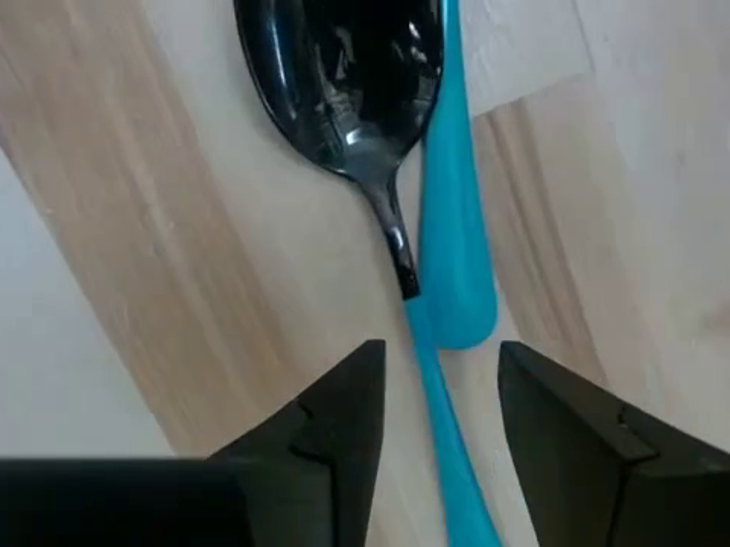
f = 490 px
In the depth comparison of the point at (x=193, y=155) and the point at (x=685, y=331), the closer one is the point at (x=193, y=155).
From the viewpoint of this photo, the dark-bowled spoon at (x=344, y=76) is 11 centimeters away.
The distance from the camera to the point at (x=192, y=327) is 12 centimeters.
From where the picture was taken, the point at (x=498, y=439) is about 13 centimeters away.
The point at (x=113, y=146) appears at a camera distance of 11 centimeters.
